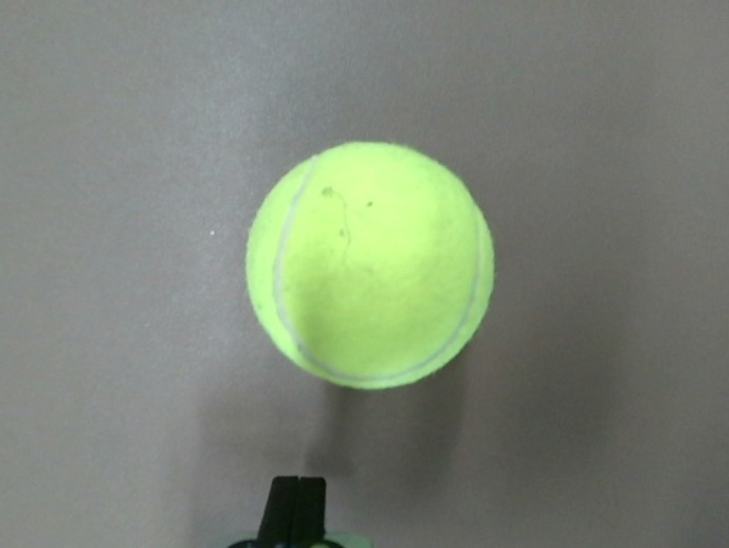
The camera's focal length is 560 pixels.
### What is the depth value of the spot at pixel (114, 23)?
The spot at pixel (114, 23) sits about 7 in away.

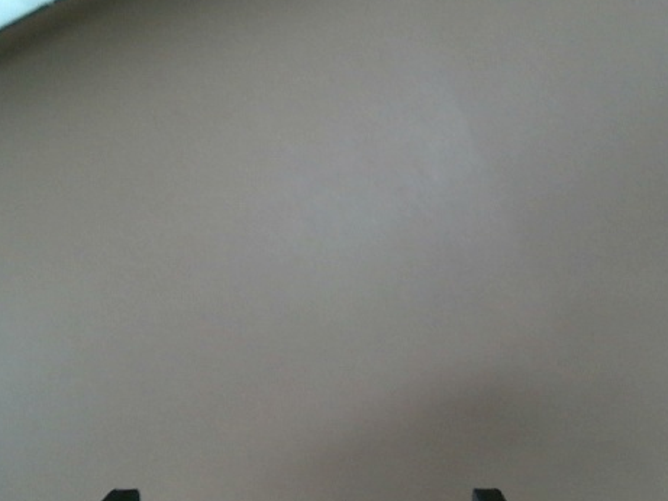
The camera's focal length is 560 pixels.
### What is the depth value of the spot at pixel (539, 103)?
The spot at pixel (539, 103) sits about 20 in away.

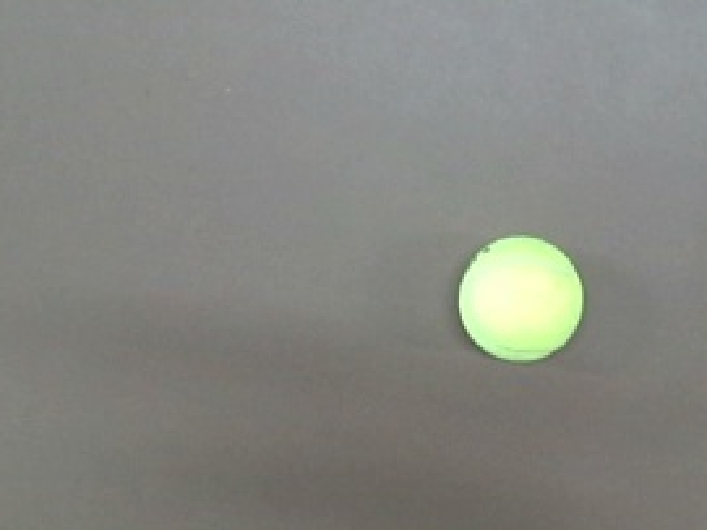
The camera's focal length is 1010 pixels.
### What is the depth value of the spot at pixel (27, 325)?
The spot at pixel (27, 325) sits about 24 in away.

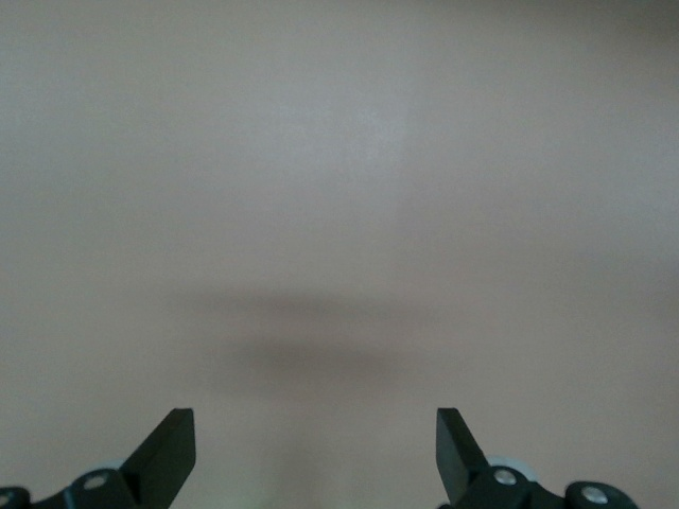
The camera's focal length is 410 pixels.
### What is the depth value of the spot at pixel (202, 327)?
The spot at pixel (202, 327) sits about 24 in away.

